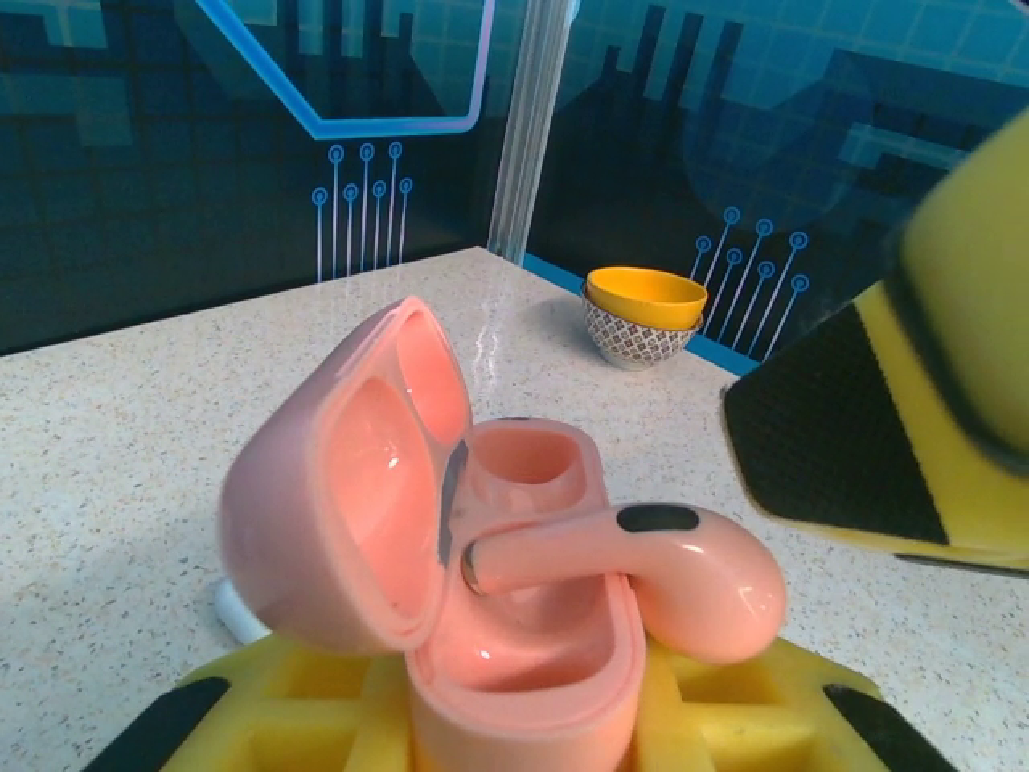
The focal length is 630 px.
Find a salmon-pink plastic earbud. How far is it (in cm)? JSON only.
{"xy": [709, 586], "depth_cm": 5.9}
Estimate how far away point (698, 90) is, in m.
0.64
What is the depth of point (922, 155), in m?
0.53
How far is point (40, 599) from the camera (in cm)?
30.2
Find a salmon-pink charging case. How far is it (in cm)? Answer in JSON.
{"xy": [370, 481], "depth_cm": 6.2}
